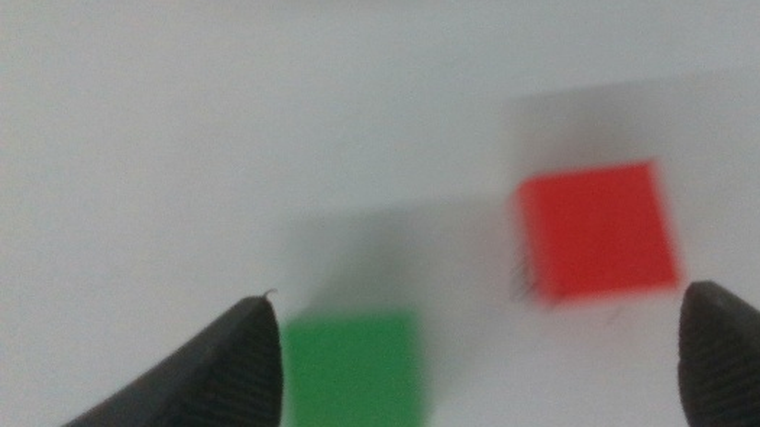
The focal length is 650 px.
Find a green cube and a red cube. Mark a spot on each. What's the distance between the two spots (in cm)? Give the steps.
Green cube: at (352, 369), depth ≈ 24.5 cm
Red cube: at (597, 226), depth ≈ 24.2 cm
Offset across the image ≈ 10.5 cm
Depth offset = 24.5 − 24.2 = 0.3 cm
Distance = √(offset across the image² + depth offset²) = √(10.5² + 0.3²) = 10.5 cm
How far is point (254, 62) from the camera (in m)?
0.296
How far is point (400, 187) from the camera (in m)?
0.290
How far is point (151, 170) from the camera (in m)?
0.284
